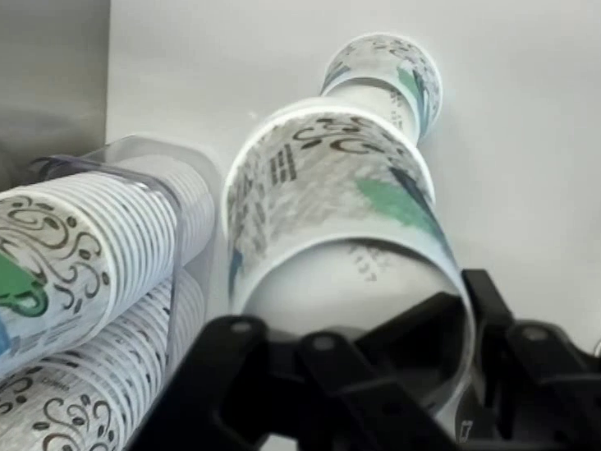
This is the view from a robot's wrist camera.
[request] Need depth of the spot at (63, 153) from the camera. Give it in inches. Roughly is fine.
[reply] That's 17 in.
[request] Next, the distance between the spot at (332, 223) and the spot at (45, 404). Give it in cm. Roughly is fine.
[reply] approx 26 cm
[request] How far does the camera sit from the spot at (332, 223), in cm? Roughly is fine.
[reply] Around 15 cm.
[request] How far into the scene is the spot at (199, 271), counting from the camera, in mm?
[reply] I'd estimate 486 mm.
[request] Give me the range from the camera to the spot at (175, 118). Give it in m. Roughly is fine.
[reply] That's 0.47 m.
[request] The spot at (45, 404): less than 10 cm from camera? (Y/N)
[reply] N.
